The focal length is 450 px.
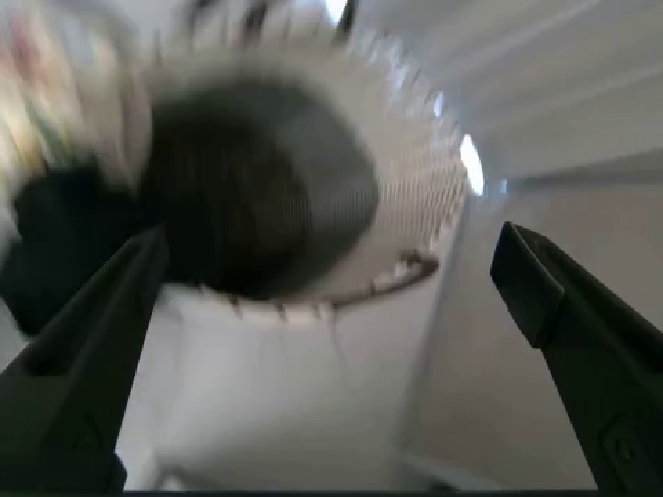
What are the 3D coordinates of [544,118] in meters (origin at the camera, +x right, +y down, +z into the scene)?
(0.515, -0.317, 1.115)

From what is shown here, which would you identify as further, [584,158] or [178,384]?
[584,158]

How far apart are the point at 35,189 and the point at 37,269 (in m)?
0.06

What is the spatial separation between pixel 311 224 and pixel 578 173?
0.80 meters

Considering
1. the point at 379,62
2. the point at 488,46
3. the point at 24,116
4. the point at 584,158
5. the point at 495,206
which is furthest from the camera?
the point at 495,206

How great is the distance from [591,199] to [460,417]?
63.9 cm

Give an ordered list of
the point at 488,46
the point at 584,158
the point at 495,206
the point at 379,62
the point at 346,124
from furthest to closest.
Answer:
the point at 495,206
the point at 584,158
the point at 488,46
the point at 346,124
the point at 379,62

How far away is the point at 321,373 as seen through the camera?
1.01 metres

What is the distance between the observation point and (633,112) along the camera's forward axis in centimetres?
101.8

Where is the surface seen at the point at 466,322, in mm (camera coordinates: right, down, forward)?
(352, 195, 1200)

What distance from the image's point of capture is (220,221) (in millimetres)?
840

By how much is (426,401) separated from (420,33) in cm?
88.8

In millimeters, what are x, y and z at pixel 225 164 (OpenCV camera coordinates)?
(-199, -157, 825)

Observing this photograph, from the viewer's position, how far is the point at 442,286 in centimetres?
130.2

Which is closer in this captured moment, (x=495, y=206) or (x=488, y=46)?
(x=488, y=46)

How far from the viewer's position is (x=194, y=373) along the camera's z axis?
0.82m

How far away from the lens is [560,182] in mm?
1249

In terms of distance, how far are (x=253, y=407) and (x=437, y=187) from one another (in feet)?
1.86

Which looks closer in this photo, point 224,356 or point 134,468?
point 134,468

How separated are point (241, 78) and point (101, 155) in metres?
0.29

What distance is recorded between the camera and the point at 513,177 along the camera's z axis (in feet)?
4.35

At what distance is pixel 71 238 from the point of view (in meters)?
0.33

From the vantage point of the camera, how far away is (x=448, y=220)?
60.6cm
